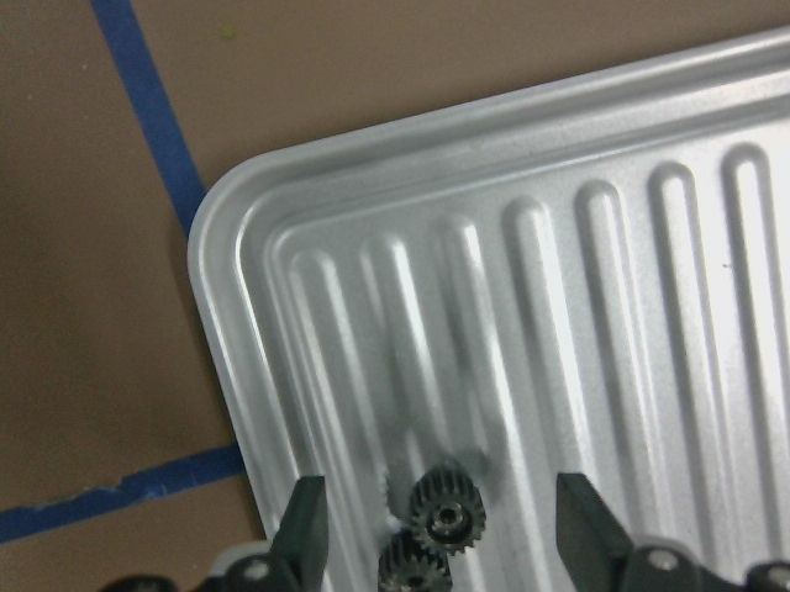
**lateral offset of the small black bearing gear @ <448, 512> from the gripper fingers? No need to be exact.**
Right: 3 millimeters

